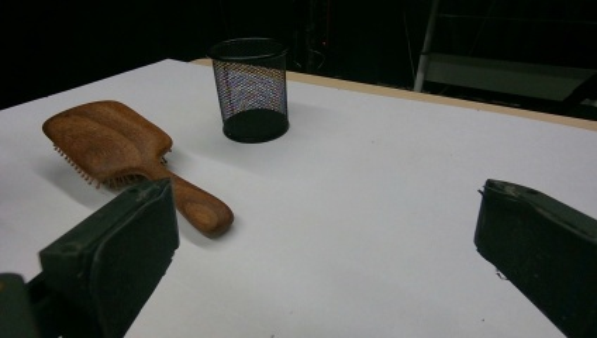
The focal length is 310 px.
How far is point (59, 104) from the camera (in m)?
0.460
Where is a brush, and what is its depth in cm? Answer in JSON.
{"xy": [128, 157], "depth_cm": 27.0}
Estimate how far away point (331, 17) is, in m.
1.906
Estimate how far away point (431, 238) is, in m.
0.232
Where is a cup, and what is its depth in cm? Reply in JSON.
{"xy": [251, 88], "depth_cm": 31.9}
